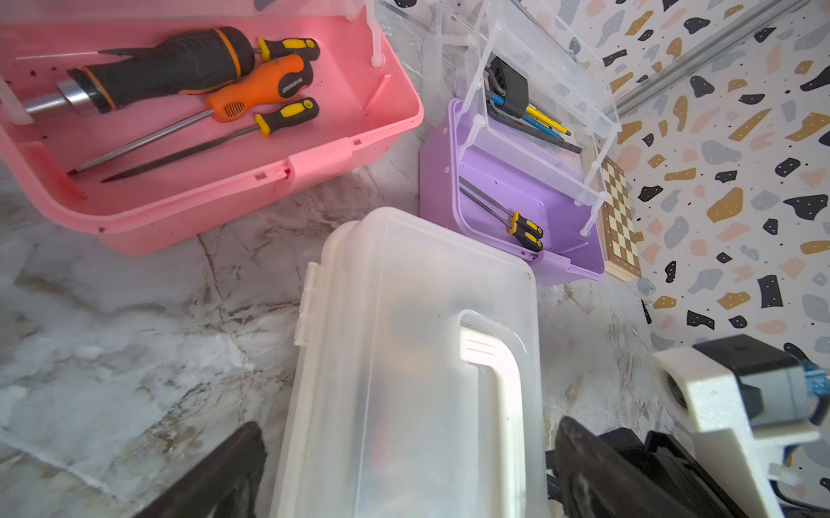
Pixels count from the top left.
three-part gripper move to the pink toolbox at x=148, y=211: left: 0.13 m, up: 0.05 m and forward: 0.08 m
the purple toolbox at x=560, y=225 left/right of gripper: right
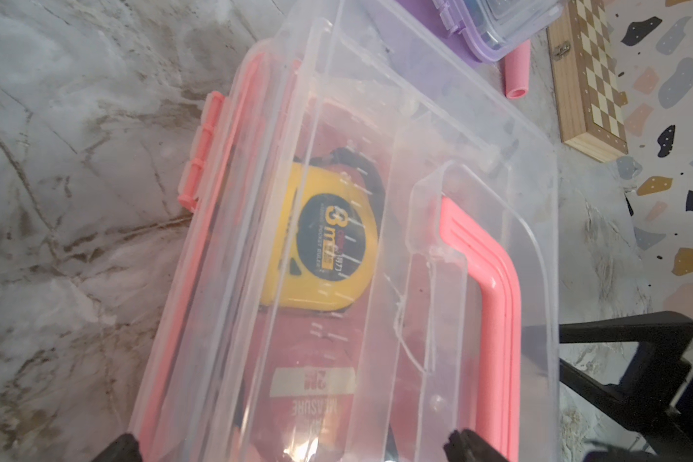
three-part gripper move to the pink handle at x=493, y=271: right: 0.08 m, up: 0.03 m and forward: 0.05 m
